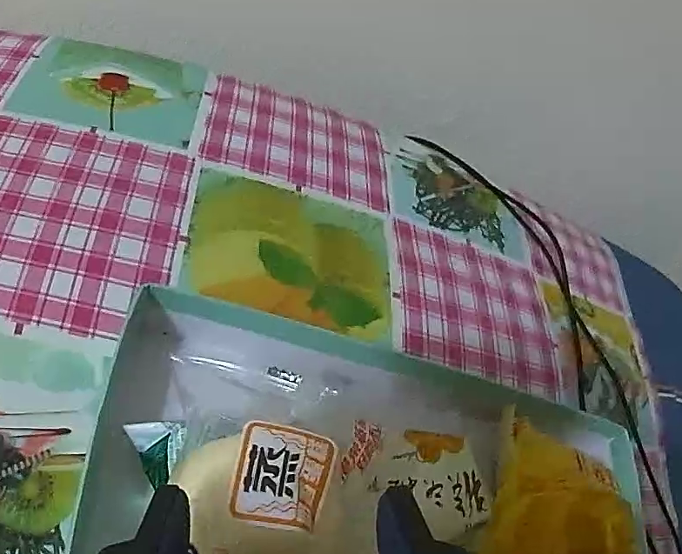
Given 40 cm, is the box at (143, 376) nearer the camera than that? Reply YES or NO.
YES
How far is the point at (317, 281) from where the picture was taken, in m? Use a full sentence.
The point at (317, 281) lies at roughly 0.273 m from the camera.
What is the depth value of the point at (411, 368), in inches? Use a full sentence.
In this image, the depth of the point at (411, 368) is roughly 9.5 in.
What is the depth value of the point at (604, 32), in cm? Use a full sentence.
Relative to the camera, the point at (604, 32) sits at a depth of 34.3 cm.
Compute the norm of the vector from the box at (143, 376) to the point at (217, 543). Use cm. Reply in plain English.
Straight-line distance, the box at (143, 376) to the point at (217, 543): 10.5 cm.
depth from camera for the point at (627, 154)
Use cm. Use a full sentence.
The distance between the lens and the point at (627, 154) is 42.7 cm.
